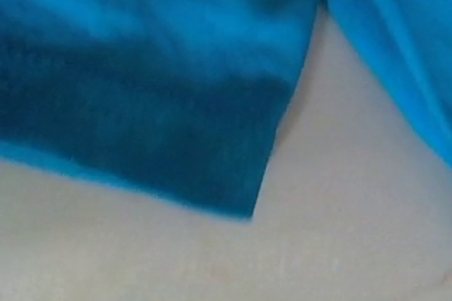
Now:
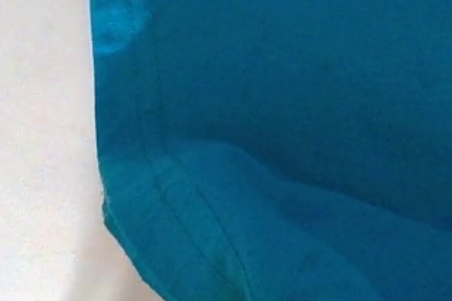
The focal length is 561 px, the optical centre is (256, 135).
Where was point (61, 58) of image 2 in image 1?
out of view
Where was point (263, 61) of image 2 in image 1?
out of view
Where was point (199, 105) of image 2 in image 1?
out of view
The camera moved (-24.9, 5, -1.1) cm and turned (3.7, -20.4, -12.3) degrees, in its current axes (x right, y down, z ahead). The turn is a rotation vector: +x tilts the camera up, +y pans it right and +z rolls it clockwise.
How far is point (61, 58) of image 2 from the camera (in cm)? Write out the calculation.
Match in image 1: out of view, so can't triangulate
Depth by eye ~ 18.5 cm
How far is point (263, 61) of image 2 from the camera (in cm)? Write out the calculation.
Match in image 1: out of view, so can't triangulate
Depth by eye ~ 17.3 cm
